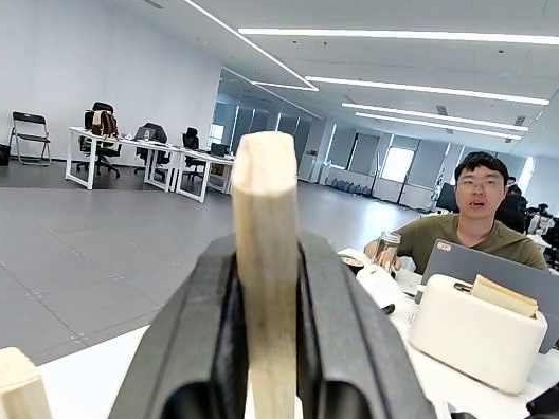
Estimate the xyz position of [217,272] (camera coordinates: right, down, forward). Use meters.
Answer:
(-0.013, 0.014, 0.070)

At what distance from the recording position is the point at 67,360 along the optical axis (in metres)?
0.453

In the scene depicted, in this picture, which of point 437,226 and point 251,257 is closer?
point 251,257

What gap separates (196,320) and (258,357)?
2.9 cm

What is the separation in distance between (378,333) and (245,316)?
0.032 m

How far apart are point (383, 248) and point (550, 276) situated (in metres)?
0.401

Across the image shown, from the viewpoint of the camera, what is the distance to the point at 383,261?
0.956 m

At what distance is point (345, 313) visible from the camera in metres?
0.059

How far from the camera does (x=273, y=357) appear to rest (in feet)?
0.264

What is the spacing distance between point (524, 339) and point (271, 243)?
73.5 cm

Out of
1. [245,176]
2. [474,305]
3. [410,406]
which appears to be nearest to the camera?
[410,406]

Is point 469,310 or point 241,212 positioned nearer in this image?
point 241,212

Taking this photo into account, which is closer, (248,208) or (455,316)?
(248,208)

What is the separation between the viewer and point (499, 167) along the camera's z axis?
981mm

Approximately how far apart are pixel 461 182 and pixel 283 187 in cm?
112.9

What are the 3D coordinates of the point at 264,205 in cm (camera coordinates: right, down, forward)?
(-0.3, -0.1, 6.5)

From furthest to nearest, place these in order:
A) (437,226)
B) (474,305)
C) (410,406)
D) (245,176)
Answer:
(437,226)
(474,305)
(245,176)
(410,406)

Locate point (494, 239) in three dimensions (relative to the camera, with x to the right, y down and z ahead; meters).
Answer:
(0.696, 0.097, 1.001)

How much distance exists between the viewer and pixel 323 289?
0.211 ft

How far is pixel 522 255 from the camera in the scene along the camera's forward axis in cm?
95.8

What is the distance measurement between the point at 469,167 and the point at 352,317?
112.8 cm

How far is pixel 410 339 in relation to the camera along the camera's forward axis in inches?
27.48

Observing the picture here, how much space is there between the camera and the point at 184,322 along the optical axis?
6.0cm
